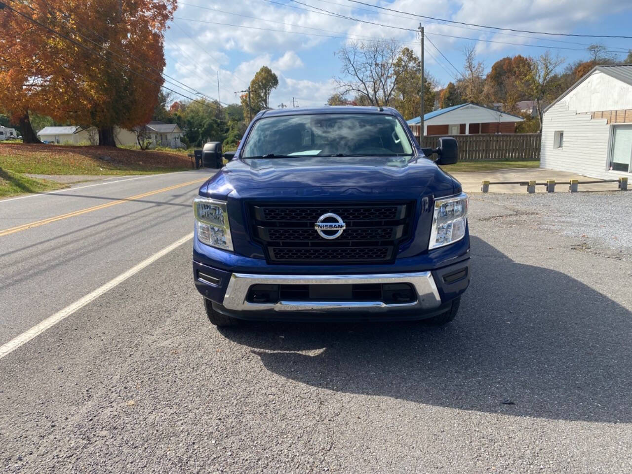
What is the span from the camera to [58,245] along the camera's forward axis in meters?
7.53

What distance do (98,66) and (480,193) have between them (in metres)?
26.4

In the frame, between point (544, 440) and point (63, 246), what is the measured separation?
707 centimetres

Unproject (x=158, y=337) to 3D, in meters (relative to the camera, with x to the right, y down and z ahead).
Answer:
(-1.29, 0.82, 3.97)

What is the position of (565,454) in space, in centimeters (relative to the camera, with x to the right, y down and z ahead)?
(127, 111, 249)

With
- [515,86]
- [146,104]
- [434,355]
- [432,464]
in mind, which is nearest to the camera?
[432,464]

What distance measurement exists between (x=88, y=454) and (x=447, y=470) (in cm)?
182

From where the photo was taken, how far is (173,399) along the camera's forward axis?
3.04 metres

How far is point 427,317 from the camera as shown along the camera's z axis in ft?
11.5

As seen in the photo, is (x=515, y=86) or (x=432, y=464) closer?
(x=432, y=464)

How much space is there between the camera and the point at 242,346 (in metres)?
3.83

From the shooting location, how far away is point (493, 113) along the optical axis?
3931 cm

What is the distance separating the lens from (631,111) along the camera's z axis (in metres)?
16.8

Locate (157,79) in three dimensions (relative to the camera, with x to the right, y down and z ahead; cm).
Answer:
(-1170, -1163, 3594)

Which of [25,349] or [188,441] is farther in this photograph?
[25,349]

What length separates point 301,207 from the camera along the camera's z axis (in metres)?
3.34

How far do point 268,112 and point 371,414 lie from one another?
12.6ft

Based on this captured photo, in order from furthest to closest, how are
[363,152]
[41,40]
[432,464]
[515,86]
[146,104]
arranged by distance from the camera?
[515,86] → [146,104] → [41,40] → [363,152] → [432,464]

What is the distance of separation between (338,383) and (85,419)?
1549 mm

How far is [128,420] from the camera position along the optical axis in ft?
9.21

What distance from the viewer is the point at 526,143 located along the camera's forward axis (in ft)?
103

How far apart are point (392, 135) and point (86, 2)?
32.4 meters

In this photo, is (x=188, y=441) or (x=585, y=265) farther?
(x=585, y=265)
